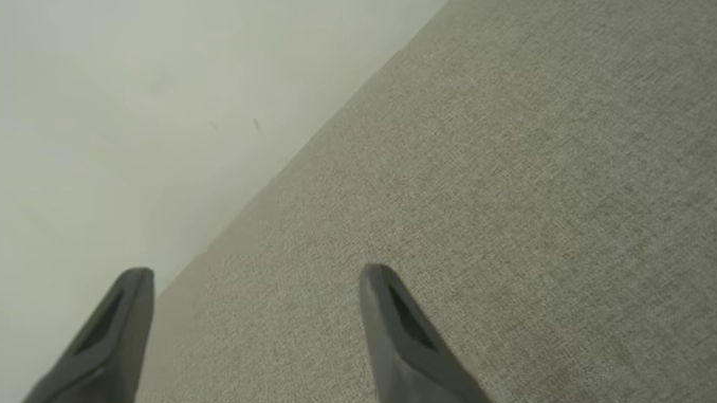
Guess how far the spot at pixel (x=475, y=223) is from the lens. 0.223 m
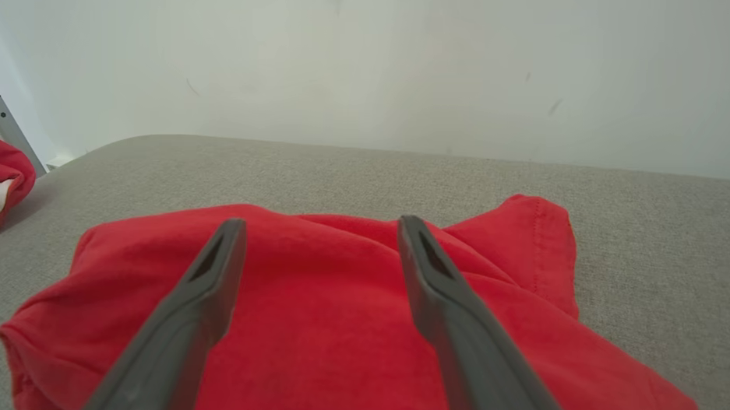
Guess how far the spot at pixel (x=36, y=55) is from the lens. 0.739 m
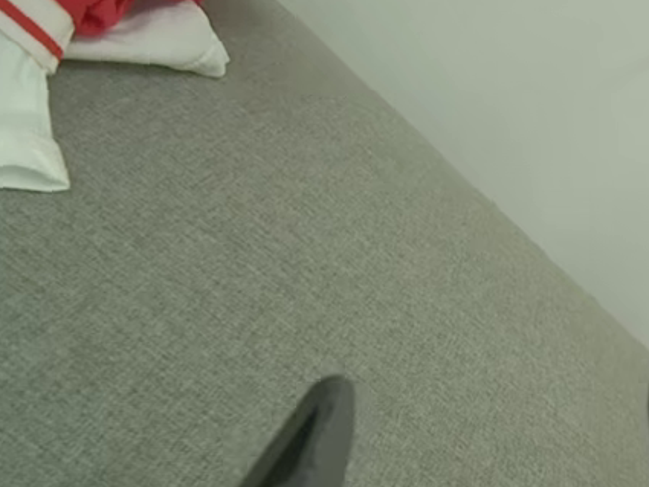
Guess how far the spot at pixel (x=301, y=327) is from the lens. 0.238 m
